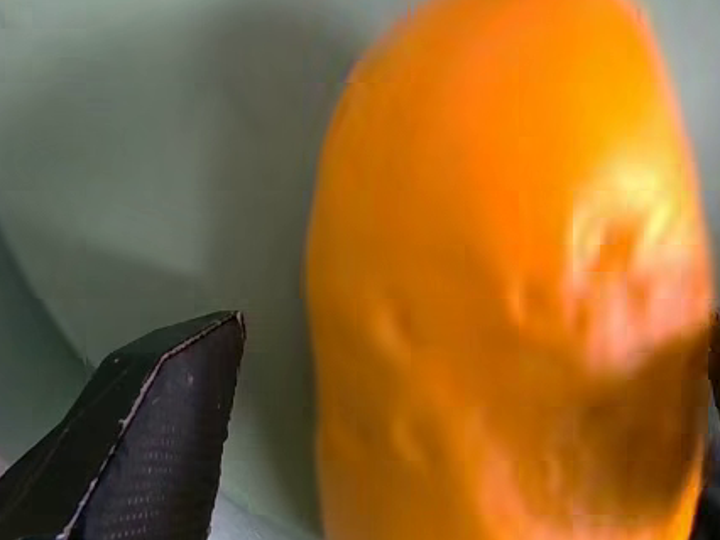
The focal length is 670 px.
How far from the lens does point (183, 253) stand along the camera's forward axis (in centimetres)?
10.4

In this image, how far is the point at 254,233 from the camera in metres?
0.11

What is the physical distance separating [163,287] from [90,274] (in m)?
0.01

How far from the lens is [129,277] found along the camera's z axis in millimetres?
100

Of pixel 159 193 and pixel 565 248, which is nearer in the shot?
pixel 565 248

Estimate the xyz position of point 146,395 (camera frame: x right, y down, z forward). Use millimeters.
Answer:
(-22, 13, 70)

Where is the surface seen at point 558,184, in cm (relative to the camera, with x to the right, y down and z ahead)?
(2.2, -0.9, 7.2)

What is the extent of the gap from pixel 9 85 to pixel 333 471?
68 mm

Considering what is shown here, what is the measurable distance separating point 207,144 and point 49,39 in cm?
2.5

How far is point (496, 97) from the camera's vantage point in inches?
2.84

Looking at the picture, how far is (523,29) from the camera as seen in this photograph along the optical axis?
0.244 ft

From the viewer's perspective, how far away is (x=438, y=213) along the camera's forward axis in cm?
7.2

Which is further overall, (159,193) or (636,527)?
(159,193)

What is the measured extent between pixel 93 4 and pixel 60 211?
0.03 meters

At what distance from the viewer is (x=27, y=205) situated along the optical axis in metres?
0.09

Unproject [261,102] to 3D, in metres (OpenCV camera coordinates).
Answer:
(-0.016, -0.027, 0.110)

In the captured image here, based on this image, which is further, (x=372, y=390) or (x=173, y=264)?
(x=173, y=264)

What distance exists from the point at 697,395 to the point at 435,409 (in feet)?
0.13

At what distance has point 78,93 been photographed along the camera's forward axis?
97 millimetres

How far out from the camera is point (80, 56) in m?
0.10
